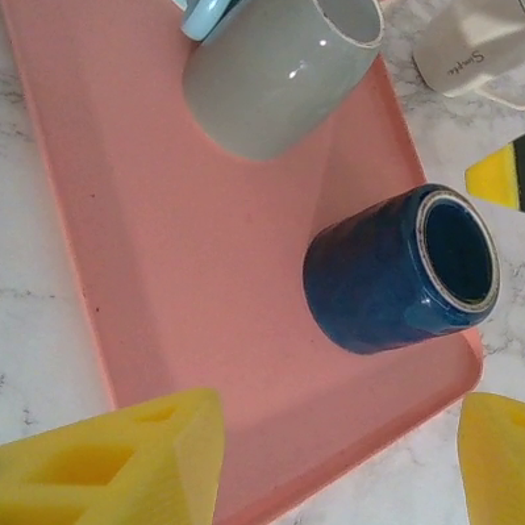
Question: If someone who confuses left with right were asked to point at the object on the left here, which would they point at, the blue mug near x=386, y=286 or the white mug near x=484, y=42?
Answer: The white mug

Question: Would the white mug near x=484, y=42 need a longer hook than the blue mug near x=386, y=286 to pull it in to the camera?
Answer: Yes

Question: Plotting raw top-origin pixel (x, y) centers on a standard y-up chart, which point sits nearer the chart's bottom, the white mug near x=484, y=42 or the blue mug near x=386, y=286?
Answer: The white mug

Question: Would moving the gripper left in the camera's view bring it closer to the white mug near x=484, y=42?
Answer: No

